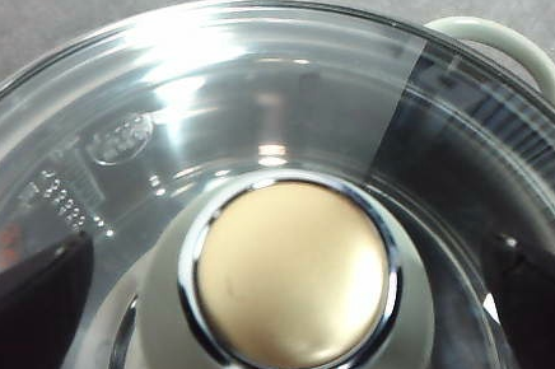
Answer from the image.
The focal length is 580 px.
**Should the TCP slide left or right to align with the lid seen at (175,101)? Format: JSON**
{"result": "left"}

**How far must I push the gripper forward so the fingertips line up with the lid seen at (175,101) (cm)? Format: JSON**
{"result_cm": 8.9}

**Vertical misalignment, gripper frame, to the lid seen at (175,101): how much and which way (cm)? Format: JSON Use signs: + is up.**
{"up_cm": 0.7}

